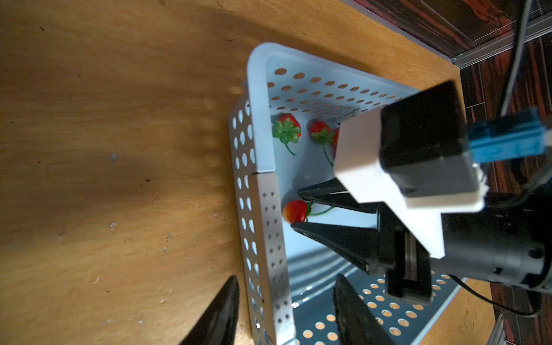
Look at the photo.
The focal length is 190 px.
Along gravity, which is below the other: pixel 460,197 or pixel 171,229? Pixel 171,229.
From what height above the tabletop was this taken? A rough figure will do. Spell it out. Seventeen centimetres.
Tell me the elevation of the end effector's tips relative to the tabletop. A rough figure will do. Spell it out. Eight centimetres.
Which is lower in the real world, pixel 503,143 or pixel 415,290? Pixel 415,290.
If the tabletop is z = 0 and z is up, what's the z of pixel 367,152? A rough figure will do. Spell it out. Twelve centimetres.
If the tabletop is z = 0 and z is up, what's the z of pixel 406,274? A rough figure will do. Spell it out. Ten centimetres.
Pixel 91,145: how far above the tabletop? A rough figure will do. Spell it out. Zero centimetres.
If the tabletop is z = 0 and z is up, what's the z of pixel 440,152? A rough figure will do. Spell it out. Fifteen centimetres.
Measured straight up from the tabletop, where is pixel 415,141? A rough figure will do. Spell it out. Fourteen centimetres.
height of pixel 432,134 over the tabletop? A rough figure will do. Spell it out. Fourteen centimetres.
